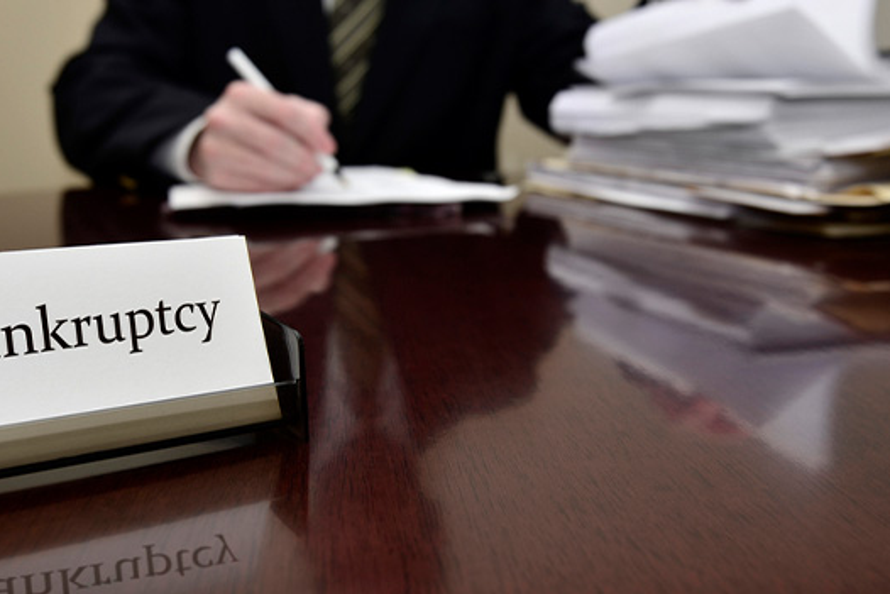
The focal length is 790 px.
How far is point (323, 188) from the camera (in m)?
0.74
